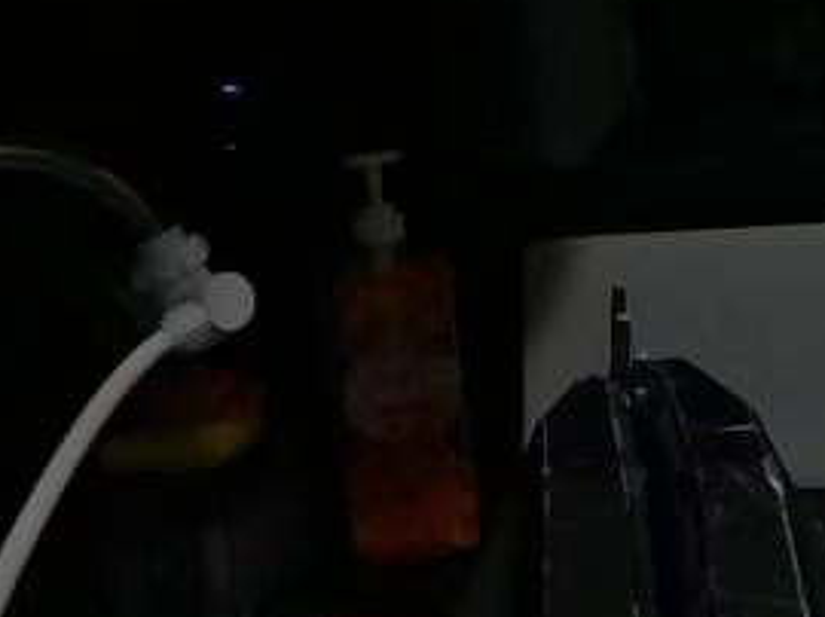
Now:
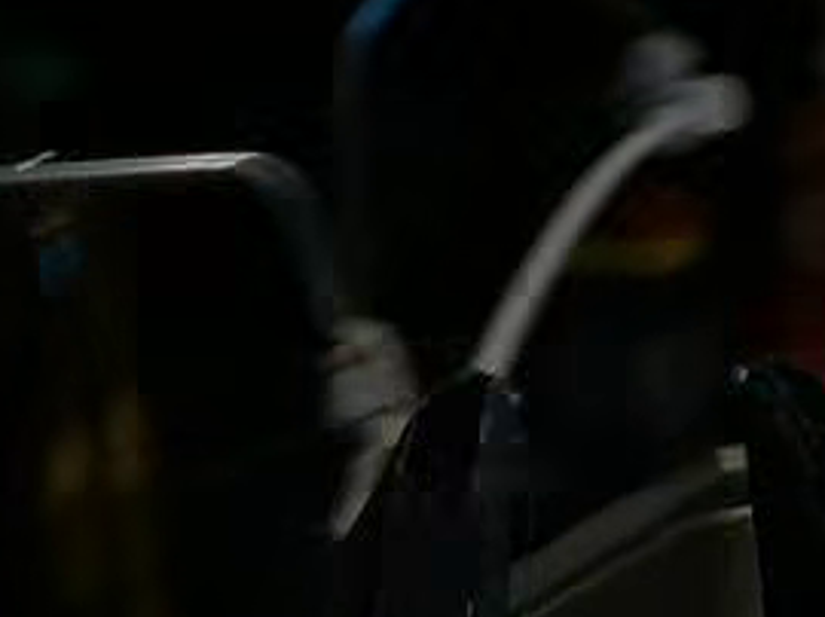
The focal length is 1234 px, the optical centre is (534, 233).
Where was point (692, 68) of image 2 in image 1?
[197, 269]
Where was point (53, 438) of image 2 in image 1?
out of view
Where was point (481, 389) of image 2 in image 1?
on the gripper
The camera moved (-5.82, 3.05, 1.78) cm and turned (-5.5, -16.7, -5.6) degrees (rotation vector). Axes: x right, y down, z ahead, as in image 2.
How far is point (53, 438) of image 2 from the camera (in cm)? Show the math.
In image 1: out of view, so can't triangulate
Estimated depth ≈ 44.9 cm
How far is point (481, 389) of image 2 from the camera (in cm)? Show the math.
In image 1: it moves with the camera, so can't triangulate
Estimated depth ≈ 9.8 cm
